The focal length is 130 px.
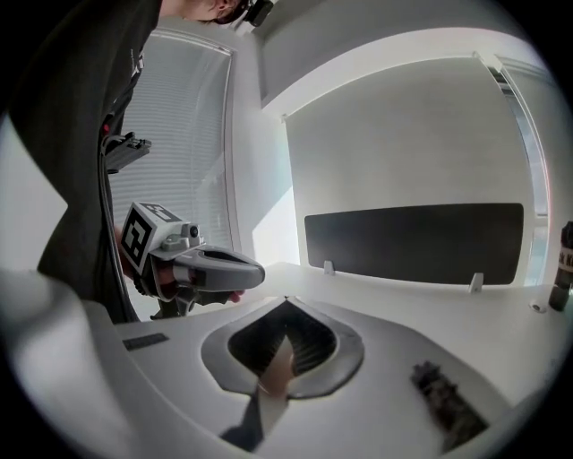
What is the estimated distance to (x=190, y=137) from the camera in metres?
0.476

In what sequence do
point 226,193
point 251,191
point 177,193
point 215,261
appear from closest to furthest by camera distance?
point 215,261 < point 177,193 < point 226,193 < point 251,191

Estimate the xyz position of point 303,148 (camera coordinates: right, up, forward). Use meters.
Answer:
(0.092, 0.487, 0.735)

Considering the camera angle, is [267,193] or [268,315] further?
[267,193]

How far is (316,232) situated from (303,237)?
0.889 feet

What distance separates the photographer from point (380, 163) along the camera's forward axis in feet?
1.591

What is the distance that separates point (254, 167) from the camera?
0.698 meters

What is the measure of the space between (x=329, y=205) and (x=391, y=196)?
0.975 feet

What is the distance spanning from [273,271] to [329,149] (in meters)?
0.696

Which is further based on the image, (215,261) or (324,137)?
(324,137)

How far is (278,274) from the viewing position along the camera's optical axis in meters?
0.605

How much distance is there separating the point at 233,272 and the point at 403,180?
0.657 metres

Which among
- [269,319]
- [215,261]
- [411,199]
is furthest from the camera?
[411,199]

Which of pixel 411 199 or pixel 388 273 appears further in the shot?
pixel 411 199

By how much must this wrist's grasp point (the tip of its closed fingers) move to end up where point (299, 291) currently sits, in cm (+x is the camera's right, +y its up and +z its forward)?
(4.5, -16.3, 33.7)

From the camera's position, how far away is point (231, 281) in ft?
0.446

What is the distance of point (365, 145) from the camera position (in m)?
0.513

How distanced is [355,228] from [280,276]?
0.375 metres

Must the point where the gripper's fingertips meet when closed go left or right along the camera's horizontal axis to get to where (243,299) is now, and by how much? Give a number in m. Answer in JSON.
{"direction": "left", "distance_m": 0.152}

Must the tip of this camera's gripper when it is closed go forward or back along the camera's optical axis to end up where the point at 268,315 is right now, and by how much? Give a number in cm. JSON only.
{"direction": "back", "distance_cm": 2.4}

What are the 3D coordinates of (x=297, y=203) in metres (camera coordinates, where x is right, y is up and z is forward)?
(0.056, 0.159, 0.822)

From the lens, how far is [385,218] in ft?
1.194

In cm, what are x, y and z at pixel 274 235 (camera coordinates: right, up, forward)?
(-8.3, -3.3, 78.0)

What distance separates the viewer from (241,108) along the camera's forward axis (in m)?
0.621

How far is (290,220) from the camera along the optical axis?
2.815 feet

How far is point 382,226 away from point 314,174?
0.478m

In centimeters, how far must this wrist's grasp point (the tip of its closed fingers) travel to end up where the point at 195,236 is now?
15.0
